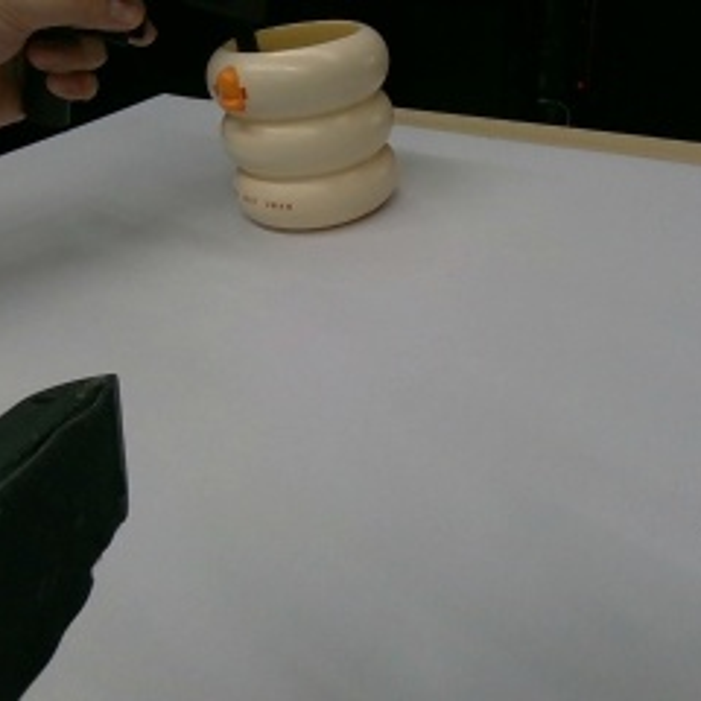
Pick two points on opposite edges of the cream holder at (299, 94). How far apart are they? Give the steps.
True size ≈ 9.8 cm
Opposite edges: (222, 135), (394, 117)
Size in pixels = √((394 - 222)² + (135 - 117)²) = 173 px
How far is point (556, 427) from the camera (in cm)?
22.6
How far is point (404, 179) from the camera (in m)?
0.421
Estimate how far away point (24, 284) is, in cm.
37.2
